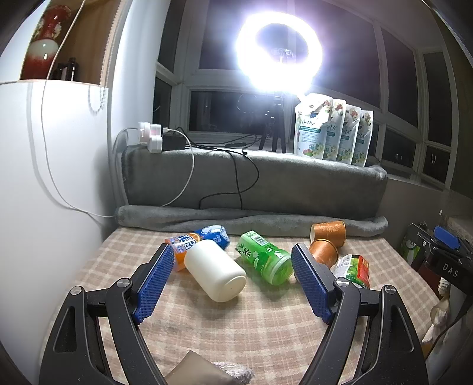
Operator: Measure the straight-line distance from the white bottle located at column 214, row 271 to the green tea bottle located at column 265, row 258. (in cm) Roughly is fine. Just the number.
Robot: 10
Operator: I'd like to know the width of the green tea bottle located at column 265, row 258. (in cm) Roughly is fine. Just the number.
Robot: 6
Operator: Okay, the checked tablecloth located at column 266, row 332 versus the orange-and-blue bottle located at column 197, row 240: which one's closer to the camera?
Robot: checked tablecloth
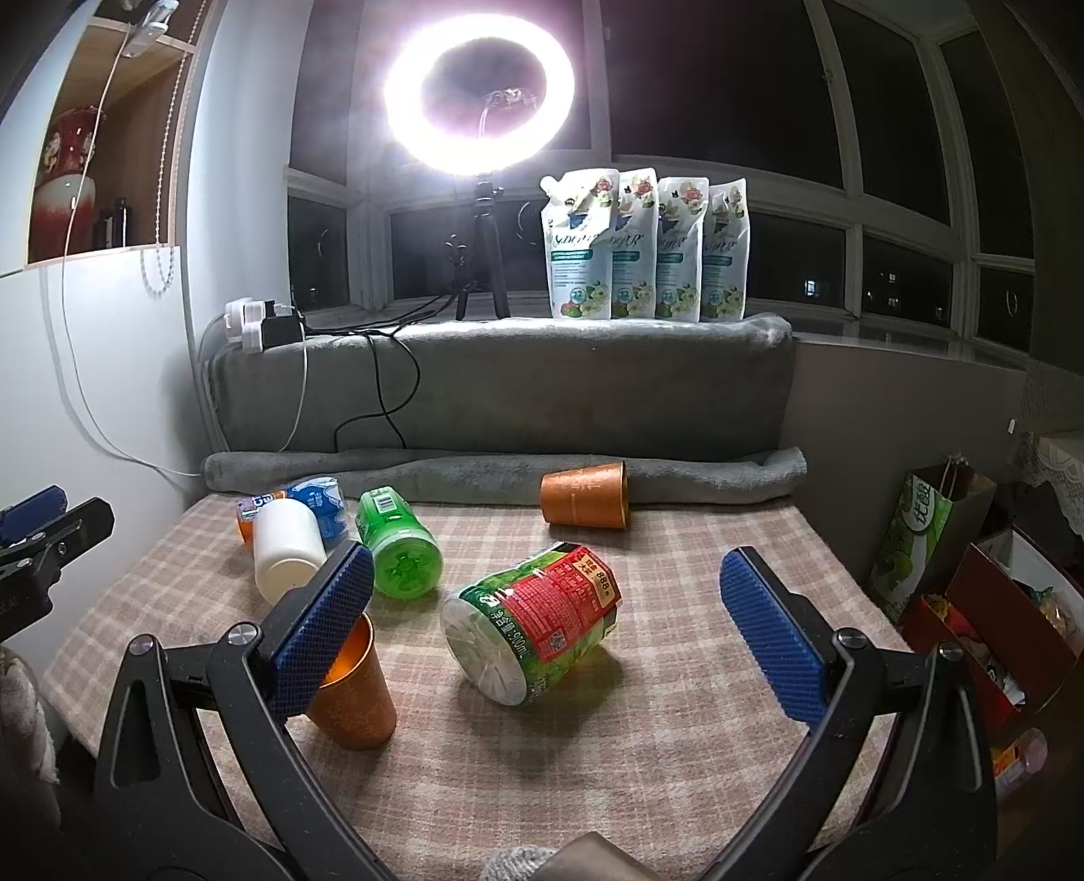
Operator: Measure the straight-line distance from the rolled blanket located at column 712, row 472 to the jar located at column 397, row 546. (in cm) Roughly is fine. Just the number.
Robot: 33
Operator: Okay, the bottle versus the rolled blanket: which one's closer to the camera?
Robot: bottle
